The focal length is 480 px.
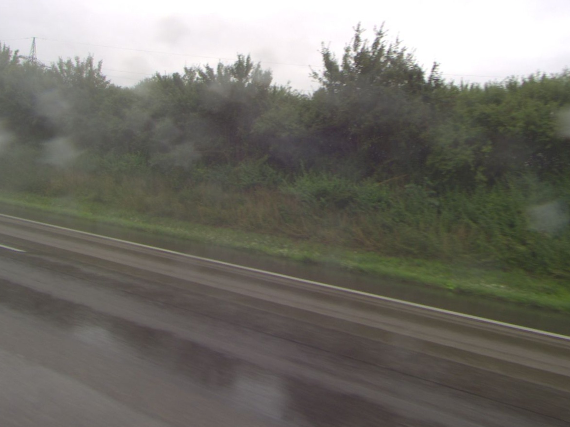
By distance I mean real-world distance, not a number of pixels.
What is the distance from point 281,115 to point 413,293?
10.3 m

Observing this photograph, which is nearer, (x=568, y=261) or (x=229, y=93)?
(x=568, y=261)

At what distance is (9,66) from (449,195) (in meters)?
36.1

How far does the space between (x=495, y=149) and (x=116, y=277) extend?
16.5 meters

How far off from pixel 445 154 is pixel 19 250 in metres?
14.7

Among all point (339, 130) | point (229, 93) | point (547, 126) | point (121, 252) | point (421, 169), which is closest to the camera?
point (121, 252)

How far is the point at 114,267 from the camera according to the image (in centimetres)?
844

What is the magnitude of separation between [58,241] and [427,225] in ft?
38.9

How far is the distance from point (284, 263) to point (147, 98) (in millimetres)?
17258

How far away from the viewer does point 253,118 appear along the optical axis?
964 inches

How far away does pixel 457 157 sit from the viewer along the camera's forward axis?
17970 millimetres

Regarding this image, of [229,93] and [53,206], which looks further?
[229,93]

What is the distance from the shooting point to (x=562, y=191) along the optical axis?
1693 centimetres

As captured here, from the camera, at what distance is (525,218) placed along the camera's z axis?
15.9 metres

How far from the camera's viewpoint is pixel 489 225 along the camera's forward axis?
16.0 m

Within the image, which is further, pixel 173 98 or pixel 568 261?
pixel 173 98

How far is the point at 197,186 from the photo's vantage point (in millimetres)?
22591

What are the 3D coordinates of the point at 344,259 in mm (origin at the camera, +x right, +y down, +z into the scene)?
(1807, 1326, 14587)

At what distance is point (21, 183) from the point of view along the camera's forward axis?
27017 mm

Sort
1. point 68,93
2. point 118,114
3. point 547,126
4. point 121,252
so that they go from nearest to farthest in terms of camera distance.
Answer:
point 121,252, point 547,126, point 118,114, point 68,93

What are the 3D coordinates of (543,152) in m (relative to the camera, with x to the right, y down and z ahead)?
(9.70, -2.22, 18.33)

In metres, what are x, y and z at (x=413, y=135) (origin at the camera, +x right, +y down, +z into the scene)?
(5.41, -3.15, 20.32)

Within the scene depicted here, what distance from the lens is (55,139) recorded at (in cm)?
2917
